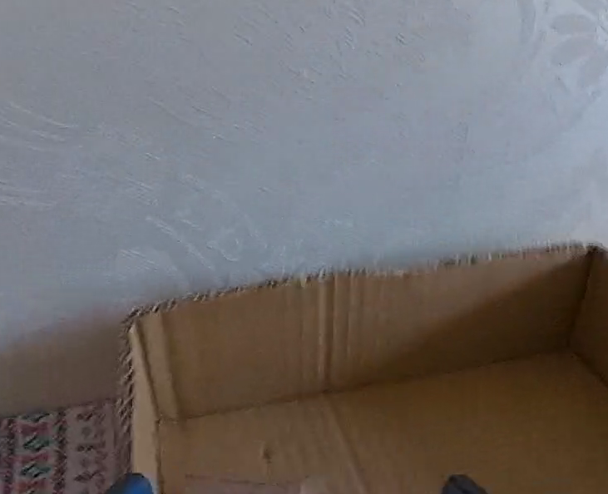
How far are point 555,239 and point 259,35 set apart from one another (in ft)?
0.688

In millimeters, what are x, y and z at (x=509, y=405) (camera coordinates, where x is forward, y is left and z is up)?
(284, -101, -75)

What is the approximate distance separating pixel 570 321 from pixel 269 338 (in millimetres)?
168

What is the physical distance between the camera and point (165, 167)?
0.266 metres

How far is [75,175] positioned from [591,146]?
0.267 m

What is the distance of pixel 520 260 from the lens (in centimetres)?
30.0

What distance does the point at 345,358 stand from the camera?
29.4cm

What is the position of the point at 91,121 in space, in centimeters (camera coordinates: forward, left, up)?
(24.6, 8.8, 5.4)

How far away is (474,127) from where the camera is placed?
29.4cm

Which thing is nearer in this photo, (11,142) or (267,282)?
(11,142)

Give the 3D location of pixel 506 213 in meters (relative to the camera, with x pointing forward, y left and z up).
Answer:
(0.326, -0.110, 0.020)

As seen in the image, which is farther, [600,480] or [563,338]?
[563,338]

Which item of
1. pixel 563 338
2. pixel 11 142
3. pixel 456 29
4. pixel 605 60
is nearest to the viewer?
pixel 11 142

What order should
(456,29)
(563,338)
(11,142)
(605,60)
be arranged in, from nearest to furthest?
(11,142) < (456,29) < (605,60) < (563,338)

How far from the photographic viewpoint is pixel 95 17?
0.224 meters

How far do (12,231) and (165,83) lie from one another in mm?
97

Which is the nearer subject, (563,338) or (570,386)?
(570,386)

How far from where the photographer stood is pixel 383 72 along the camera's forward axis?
26.8 centimetres

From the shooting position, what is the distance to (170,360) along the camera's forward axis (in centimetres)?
27.8

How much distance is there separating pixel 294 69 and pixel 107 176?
93mm

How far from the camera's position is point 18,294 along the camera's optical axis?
0.275 m

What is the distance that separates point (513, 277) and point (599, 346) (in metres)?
0.064

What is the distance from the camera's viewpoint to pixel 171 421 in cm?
27.3
